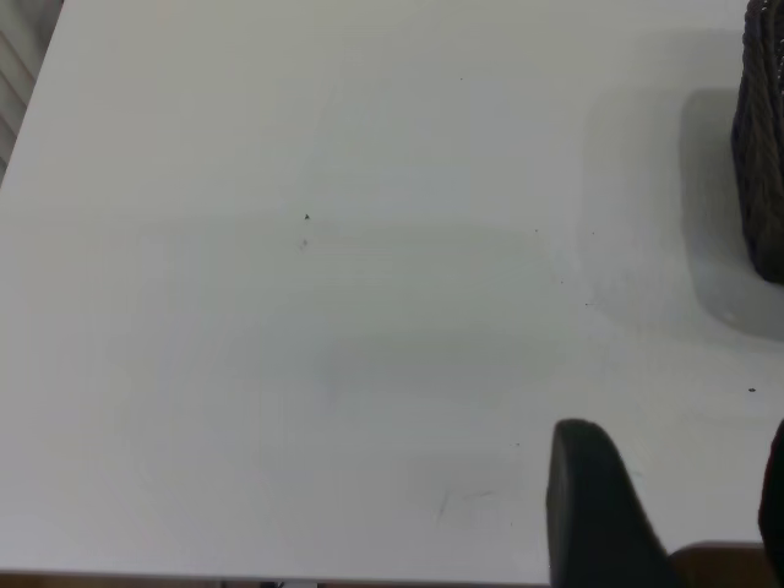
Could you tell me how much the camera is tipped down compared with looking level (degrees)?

Roughly 63°.

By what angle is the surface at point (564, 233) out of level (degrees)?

Roughly 0°.

